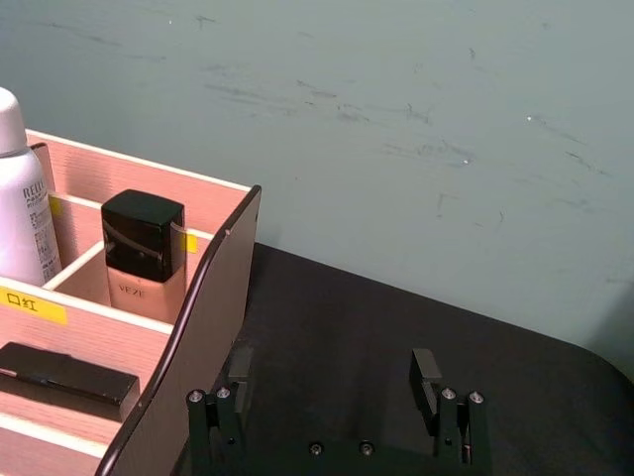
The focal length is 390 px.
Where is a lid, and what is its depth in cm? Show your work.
Location: (144, 223)
Opposite edges: (141, 192), (145, 278)
Apparent span = √((145 − 141)² + (278 − 192)²) = 86 px
Physical span ≈ 4.9 cm
Depth = focal length × physical span ÷ apparent span = 390 × 4.9 ÷ 86 = 22.2 cm
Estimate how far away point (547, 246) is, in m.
0.390
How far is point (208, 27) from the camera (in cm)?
37.4
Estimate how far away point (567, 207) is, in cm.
36.8
